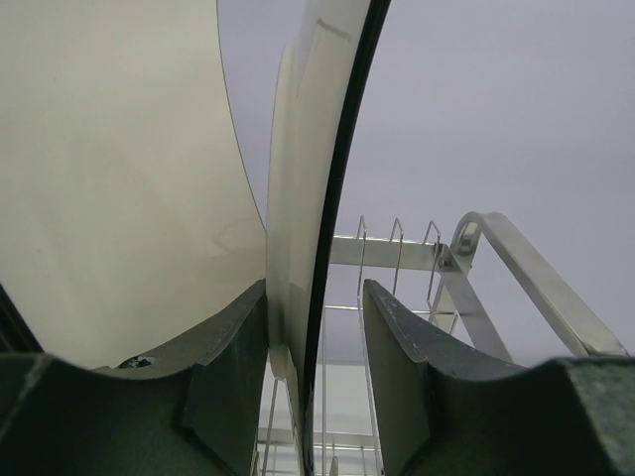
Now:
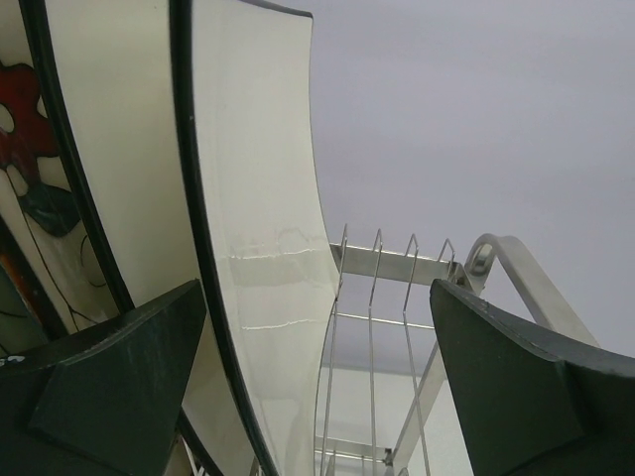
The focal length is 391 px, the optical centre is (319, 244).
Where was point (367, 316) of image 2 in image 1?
[356, 307]
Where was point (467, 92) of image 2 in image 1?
[441, 69]
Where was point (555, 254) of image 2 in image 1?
[540, 228]
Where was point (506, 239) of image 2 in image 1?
[491, 215]
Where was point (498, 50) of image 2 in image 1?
[469, 23]
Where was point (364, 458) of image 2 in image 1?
[364, 448]
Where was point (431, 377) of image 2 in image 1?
hidden
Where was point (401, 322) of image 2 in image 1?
hidden
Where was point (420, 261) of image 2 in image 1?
[405, 245]
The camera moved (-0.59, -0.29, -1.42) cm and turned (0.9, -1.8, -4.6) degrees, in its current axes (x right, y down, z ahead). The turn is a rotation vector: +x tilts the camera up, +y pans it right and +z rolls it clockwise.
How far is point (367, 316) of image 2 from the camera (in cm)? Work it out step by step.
Same point in image 1: (356, 307)
Lens distortion: small
Without the rotation = (356, 307) rotated by (-0.9, 1.8, 4.6) degrees = (363, 317)
Disparity in x = 363 − 367 = -4 px, too small to triangulate
Depth ≈ 66.3 cm
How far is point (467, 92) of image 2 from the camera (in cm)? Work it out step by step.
Same point in image 1: (441, 69)
Lens distortion: small
Without the rotation = (441, 69) rotated by (-0.9, 1.8, 4.6) degrees = (467, 85)
Disparity in y = 85 − 92 = -7 px, too small to triangulate
Depth ≈ 49.5 cm
